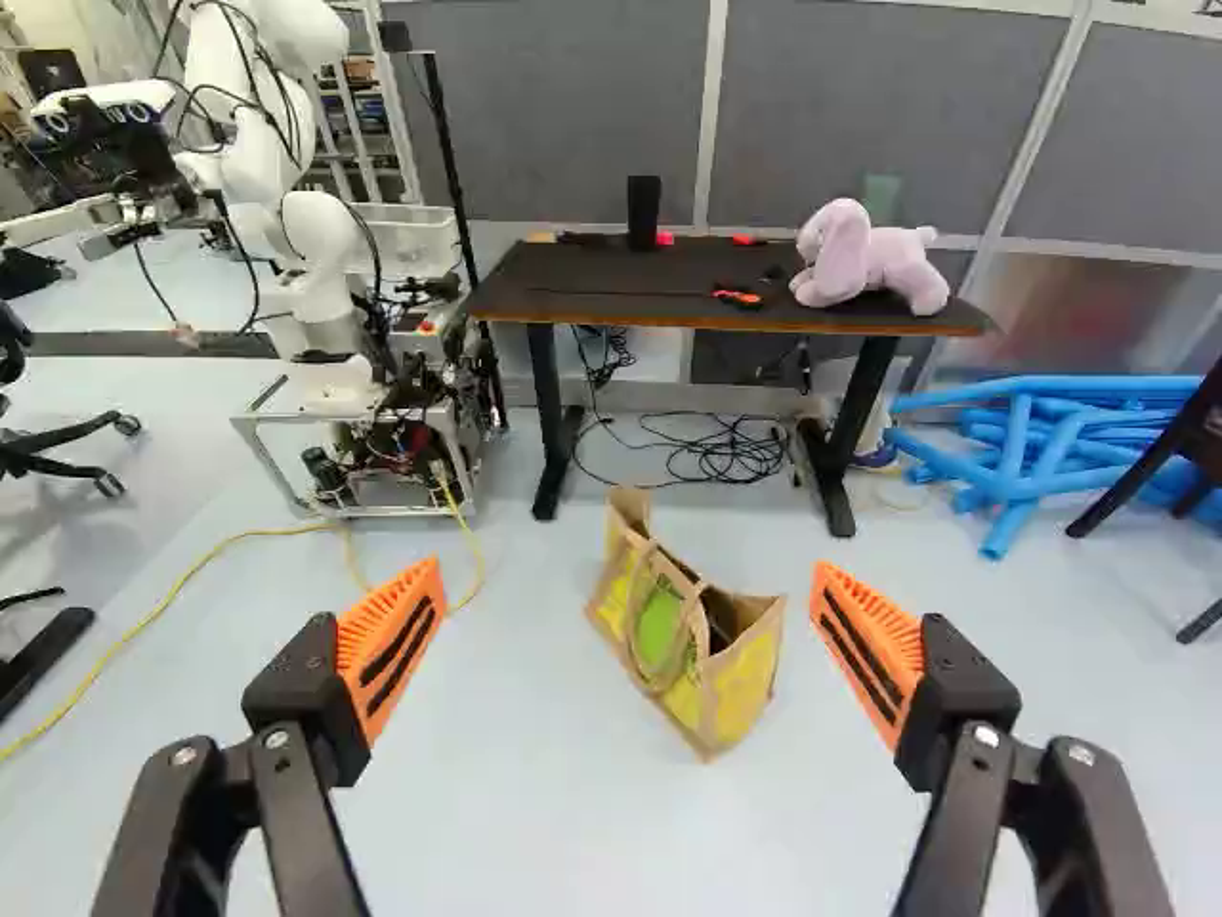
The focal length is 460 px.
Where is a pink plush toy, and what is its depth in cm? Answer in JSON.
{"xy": [850, 256], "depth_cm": 88.8}
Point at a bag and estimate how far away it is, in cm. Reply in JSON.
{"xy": [697, 644], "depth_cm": 76.0}
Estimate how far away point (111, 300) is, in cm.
271.1
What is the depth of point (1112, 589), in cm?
118.3
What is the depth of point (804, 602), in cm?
116.0
